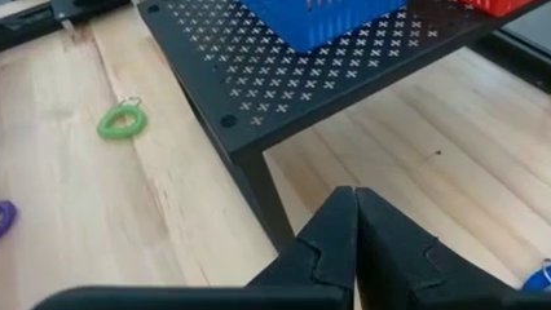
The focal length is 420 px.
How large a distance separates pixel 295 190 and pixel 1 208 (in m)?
0.283

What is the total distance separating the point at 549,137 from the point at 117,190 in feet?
1.317

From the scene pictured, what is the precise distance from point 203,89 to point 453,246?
0.695 ft

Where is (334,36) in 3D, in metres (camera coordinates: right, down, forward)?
(0.039, -0.077, 0.267)

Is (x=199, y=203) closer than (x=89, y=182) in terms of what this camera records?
Yes

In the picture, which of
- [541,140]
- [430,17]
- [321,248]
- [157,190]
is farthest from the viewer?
[157,190]

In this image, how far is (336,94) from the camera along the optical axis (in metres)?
0.237

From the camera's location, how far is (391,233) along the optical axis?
76 mm

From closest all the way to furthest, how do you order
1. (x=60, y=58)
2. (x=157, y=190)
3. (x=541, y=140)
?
(x=541, y=140) < (x=157, y=190) < (x=60, y=58)

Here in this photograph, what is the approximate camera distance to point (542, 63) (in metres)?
0.383

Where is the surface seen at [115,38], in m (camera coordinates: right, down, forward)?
(-0.228, -0.170, 0.621)

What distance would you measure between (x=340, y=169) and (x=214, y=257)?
0.428 feet

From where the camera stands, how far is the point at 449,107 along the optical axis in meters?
0.395

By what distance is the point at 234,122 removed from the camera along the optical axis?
24.1 cm

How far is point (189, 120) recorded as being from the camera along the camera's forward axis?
1.520ft

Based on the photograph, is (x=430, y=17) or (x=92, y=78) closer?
(x=430, y=17)

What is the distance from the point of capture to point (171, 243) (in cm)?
36.2

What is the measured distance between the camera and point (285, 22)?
25.0 cm

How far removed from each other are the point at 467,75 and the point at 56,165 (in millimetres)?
442

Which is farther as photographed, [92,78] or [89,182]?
[92,78]

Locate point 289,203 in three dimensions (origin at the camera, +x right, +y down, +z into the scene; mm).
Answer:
(13, 41, 363)

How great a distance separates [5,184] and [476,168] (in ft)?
1.507

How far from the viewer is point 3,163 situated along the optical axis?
47.9cm
